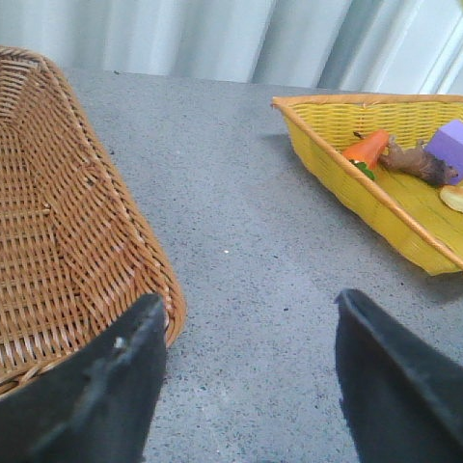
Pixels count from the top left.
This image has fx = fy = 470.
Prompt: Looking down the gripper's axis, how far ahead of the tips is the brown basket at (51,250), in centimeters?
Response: 20.5

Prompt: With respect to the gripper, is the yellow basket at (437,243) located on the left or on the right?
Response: right

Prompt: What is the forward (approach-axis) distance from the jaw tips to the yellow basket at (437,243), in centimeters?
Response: 27.0

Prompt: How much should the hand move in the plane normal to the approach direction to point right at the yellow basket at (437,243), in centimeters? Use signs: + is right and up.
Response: (16.2, -9.4)

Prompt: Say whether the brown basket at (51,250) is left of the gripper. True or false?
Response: true

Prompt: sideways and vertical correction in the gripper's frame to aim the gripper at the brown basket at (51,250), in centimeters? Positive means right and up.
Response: (-13.4, -6.8)

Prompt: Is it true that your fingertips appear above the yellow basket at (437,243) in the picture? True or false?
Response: false

